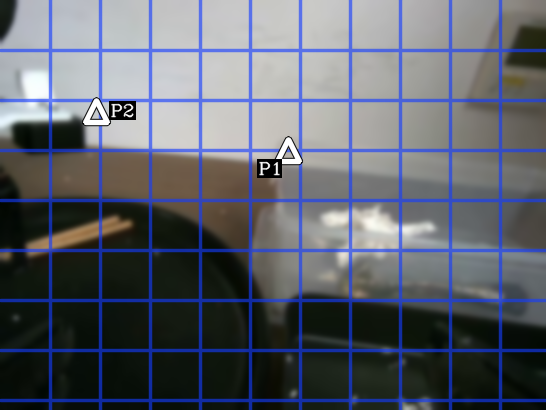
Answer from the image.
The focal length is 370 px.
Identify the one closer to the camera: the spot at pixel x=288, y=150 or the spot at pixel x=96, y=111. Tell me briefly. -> The spot at pixel x=288, y=150 is in front.
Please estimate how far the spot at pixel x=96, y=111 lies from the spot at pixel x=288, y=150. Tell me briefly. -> approx 35.4 centimetres
